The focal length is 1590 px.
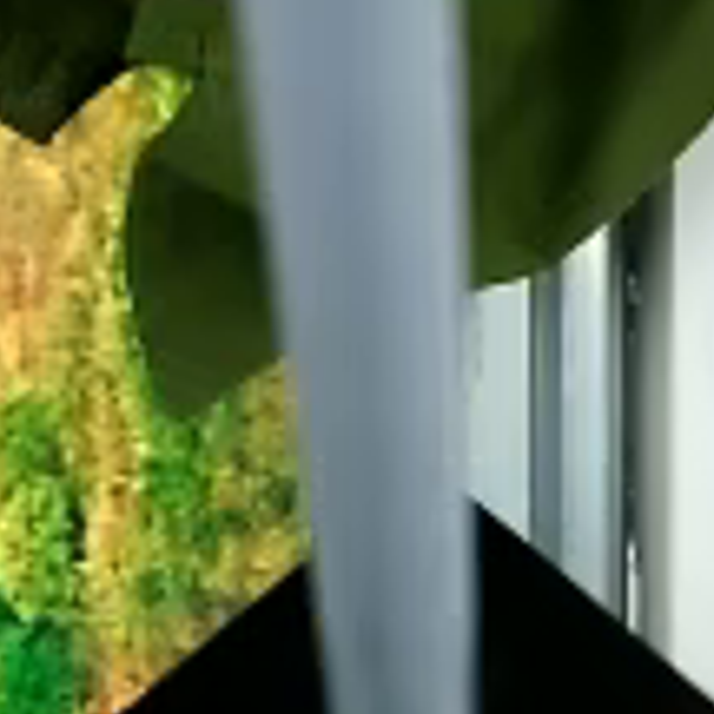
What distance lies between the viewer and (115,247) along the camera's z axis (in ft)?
1.005

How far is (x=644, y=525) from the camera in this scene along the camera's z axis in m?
0.326

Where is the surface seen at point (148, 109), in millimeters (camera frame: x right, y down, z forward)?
(-41, -48, 309)

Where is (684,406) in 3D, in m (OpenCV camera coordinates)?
(0.067, 0.010, 0.327)

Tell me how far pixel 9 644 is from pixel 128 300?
69 millimetres

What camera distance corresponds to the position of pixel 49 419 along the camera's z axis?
1.005ft

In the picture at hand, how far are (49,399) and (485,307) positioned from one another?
88 mm

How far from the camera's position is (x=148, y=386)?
1.006 ft

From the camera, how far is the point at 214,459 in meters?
0.311

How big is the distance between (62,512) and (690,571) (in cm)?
12.8

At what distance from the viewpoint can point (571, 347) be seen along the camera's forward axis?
322 millimetres

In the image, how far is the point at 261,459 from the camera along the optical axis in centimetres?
31.2

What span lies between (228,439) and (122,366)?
2.5cm

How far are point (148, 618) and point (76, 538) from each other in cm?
2.1

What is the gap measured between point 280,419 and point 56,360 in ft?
0.147

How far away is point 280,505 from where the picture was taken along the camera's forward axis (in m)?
0.314

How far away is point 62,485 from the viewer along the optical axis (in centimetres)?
30.7

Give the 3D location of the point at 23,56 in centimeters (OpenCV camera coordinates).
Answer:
(-5.6, -5.1, 26.9)
